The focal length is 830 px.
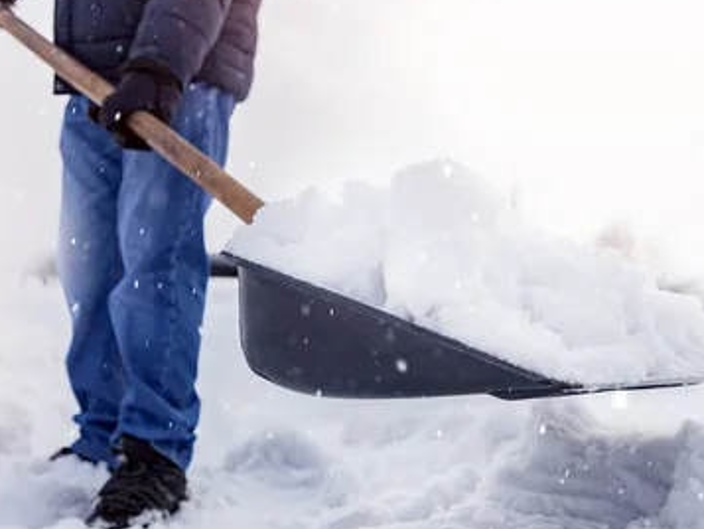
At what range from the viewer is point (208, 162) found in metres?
1.63

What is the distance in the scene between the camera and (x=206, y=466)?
2329 mm

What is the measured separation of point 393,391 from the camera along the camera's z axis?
54.3 inches

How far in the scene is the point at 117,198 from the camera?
212cm

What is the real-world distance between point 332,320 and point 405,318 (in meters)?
0.18

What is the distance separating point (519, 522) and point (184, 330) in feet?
2.88

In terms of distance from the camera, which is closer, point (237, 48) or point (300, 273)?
point (300, 273)

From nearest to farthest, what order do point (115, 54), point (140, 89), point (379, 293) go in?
1. point (379, 293)
2. point (140, 89)
3. point (115, 54)

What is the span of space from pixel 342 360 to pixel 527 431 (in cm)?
58

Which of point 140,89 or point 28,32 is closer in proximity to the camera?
point 140,89

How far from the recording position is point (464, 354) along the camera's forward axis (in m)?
1.27

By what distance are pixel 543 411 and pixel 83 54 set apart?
136cm

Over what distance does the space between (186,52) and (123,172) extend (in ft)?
1.47

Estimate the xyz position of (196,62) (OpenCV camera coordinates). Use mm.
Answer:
(-327, -423, 1758)

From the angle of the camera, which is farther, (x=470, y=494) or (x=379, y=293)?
(x=470, y=494)

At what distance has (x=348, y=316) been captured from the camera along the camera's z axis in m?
1.40

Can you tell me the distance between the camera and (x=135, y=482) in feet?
5.71

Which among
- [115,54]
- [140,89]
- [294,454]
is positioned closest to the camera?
[140,89]

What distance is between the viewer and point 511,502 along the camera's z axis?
163cm

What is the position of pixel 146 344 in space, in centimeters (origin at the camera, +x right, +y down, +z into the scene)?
(-47, 18, 189)

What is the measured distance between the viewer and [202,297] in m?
2.01

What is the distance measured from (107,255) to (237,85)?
546mm

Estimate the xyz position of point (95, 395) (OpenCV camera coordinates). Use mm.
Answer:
(-665, 340, 2131)
